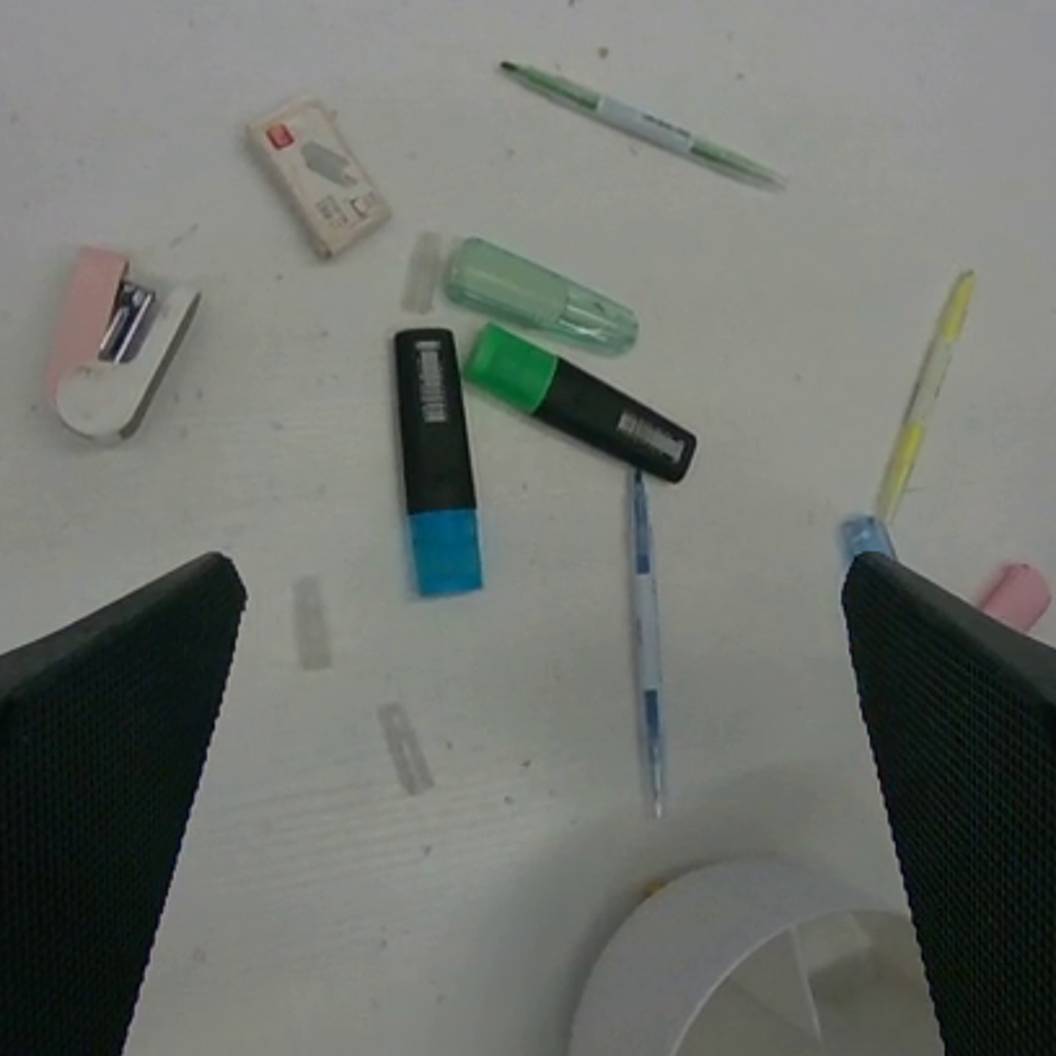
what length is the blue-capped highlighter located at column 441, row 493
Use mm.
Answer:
about 105 millimetres
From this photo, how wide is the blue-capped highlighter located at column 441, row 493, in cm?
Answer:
about 2.6 centimetres
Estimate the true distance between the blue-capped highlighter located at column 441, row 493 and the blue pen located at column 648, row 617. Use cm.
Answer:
about 10.6 centimetres
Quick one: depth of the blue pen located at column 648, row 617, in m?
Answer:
about 0.429 metres
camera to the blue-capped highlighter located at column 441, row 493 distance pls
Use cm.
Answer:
about 39.1 centimetres
